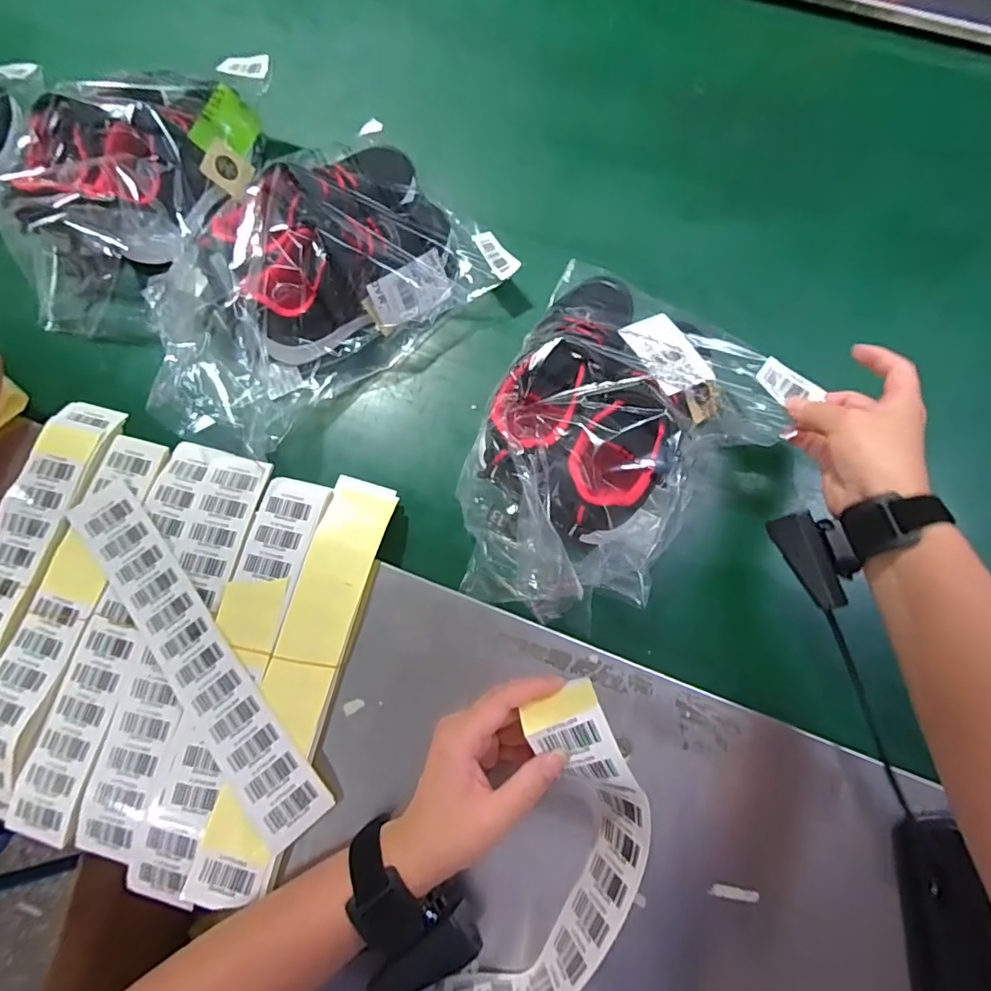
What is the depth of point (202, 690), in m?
0.408
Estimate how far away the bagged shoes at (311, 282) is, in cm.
47.6
